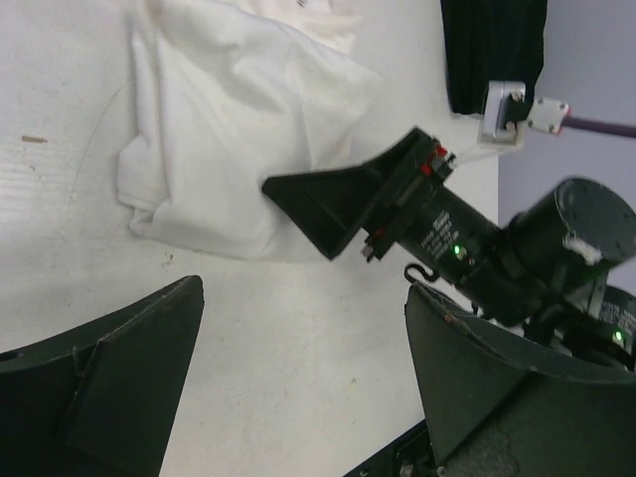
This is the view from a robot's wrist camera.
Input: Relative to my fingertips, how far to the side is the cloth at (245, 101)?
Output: left by 54 millimeters
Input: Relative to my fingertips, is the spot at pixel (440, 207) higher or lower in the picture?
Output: higher
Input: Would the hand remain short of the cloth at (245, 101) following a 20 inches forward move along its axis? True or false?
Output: false
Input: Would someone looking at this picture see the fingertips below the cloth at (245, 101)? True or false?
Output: true
